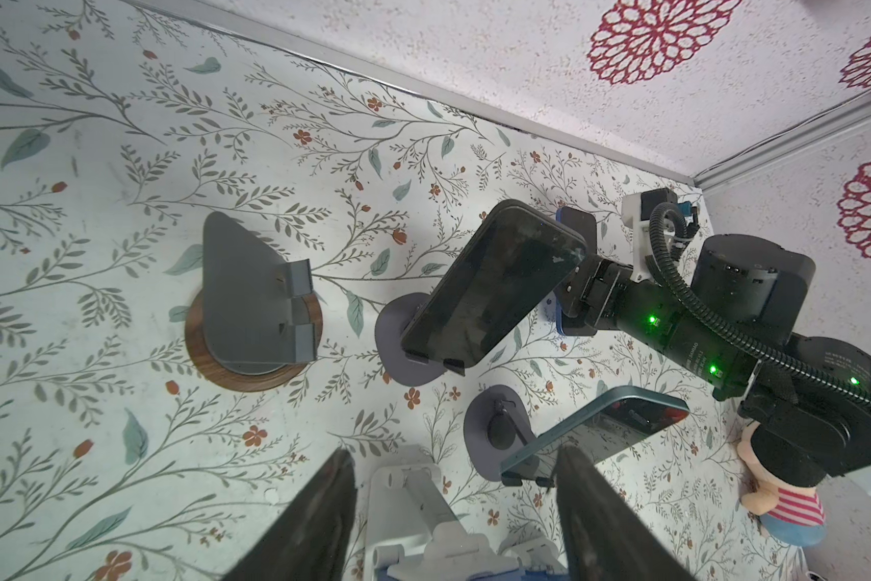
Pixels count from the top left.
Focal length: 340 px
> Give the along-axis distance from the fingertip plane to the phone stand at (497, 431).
18.5 centimeters
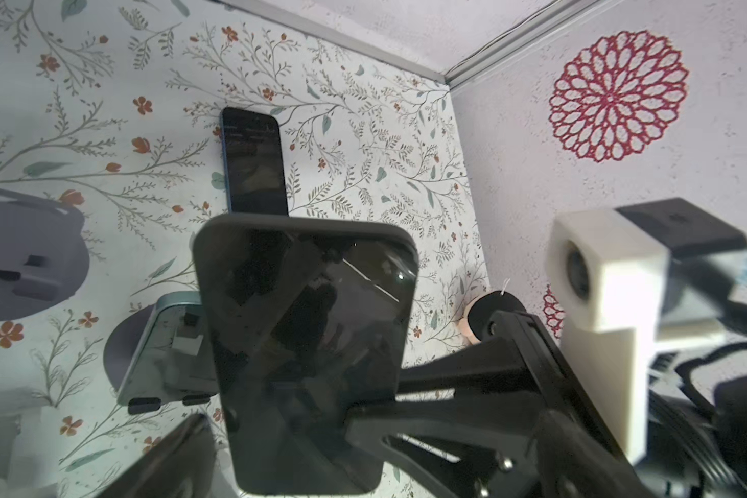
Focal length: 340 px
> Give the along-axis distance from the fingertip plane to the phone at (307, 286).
3.4 centimeters
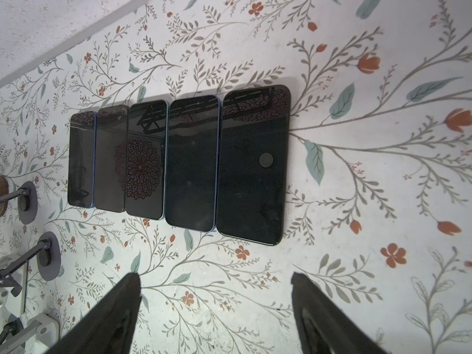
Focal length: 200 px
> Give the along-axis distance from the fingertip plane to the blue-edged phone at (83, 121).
27.0 centimeters
